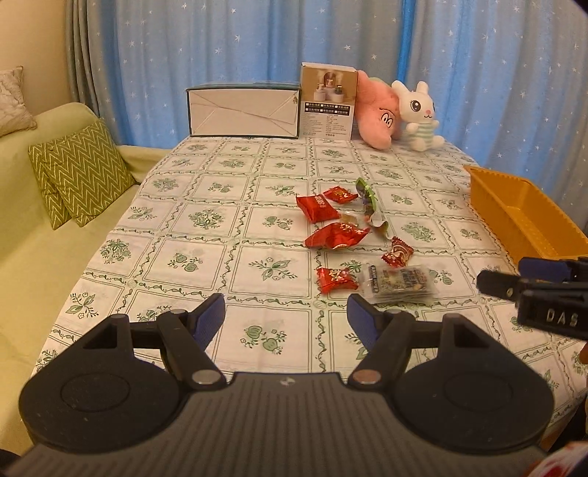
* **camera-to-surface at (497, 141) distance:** 0.75 meters.
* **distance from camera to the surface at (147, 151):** 1.05 meters.
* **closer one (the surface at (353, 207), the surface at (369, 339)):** The surface at (369, 339).
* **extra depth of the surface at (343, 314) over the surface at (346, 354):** 0.03 meters.
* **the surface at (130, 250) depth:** 0.31 meters.
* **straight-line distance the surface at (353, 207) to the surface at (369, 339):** 0.32 meters.
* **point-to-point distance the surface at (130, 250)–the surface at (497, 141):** 1.12 meters.
